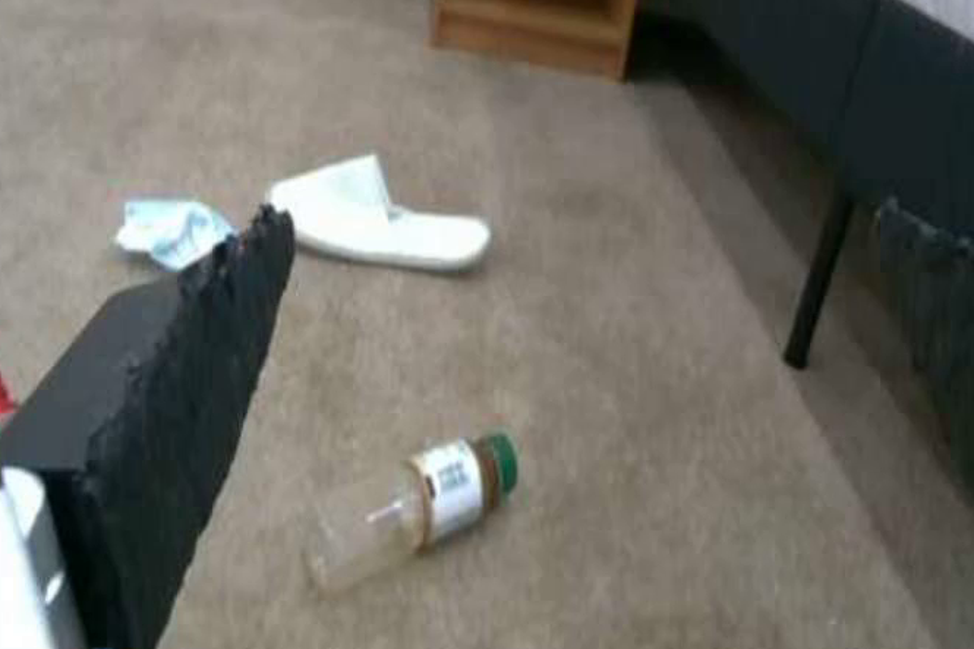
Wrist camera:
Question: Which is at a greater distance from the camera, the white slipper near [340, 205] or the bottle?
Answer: white slipper

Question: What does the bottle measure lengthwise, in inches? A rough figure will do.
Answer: 7

